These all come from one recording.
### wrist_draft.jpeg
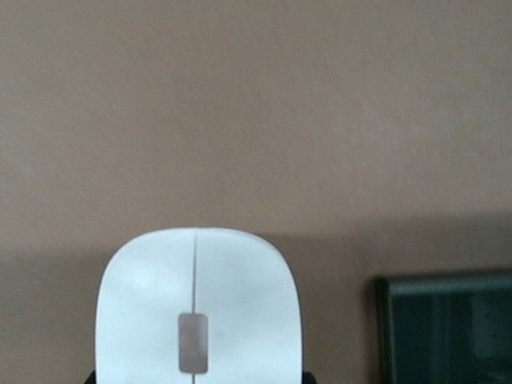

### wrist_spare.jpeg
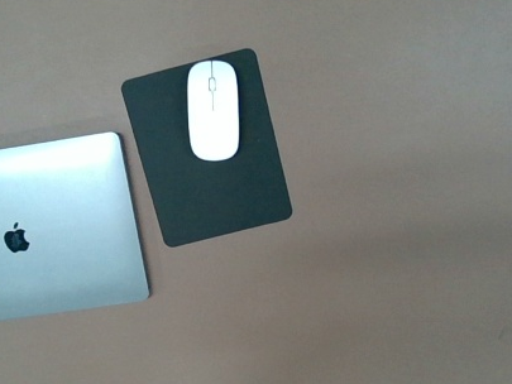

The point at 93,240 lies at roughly 60 centimetres from the camera.
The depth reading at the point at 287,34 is 59 centimetres.
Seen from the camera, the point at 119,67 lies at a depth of 58 centimetres.
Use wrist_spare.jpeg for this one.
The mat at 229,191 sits 60 centimetres from the camera.
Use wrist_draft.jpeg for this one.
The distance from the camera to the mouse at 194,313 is 13 centimetres.
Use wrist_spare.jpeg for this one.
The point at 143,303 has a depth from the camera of 62 centimetres.
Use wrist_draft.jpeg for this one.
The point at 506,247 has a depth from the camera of 17 centimetres.
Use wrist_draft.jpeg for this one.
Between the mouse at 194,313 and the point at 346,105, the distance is 9 centimetres.
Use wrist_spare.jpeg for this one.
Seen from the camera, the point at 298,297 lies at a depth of 63 centimetres.
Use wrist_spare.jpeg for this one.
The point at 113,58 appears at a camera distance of 58 centimetres.
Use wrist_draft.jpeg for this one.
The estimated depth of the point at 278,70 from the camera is 17 centimetres.
